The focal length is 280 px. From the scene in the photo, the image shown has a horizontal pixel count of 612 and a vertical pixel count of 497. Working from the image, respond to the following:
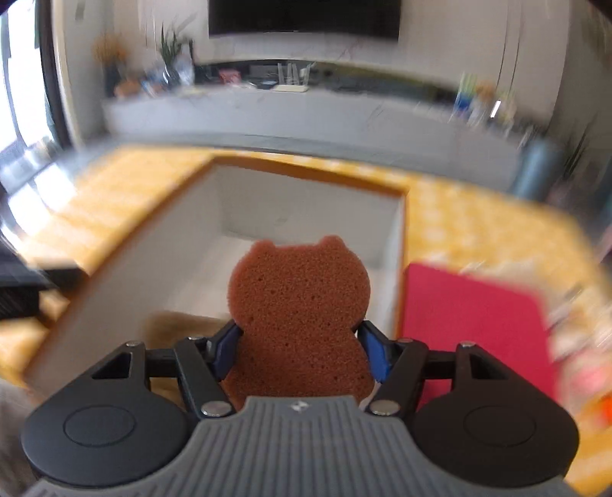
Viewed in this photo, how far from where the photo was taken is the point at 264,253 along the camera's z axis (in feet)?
0.44

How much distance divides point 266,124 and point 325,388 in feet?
5.80

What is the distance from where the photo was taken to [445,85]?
1375mm

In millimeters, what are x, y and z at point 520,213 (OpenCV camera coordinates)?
(450, -90, 459)

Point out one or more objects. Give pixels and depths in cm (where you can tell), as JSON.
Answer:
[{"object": "yellow checked tablecloth", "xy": [478, 229], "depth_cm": 40.5}, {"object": "tan plush toy", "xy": [180, 325]}, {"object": "open white box", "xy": [306, 203], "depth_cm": 30.3}]

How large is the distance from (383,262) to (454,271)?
13.9cm

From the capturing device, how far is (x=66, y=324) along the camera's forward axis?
0.15m

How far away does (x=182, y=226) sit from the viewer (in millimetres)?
284

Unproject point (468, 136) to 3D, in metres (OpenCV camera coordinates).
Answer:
(0.953, -0.692, 1.333)

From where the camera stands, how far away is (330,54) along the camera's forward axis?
1.45 meters

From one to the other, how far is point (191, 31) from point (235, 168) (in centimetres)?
203.3

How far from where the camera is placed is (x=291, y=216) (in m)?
0.32

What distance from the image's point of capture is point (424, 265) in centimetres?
17.9

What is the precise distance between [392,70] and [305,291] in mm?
1828

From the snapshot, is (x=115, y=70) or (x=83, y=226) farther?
(x=115, y=70)

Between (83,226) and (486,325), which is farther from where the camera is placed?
(83,226)

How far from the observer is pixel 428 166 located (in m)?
1.50

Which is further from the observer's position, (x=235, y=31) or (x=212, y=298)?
(x=235, y=31)
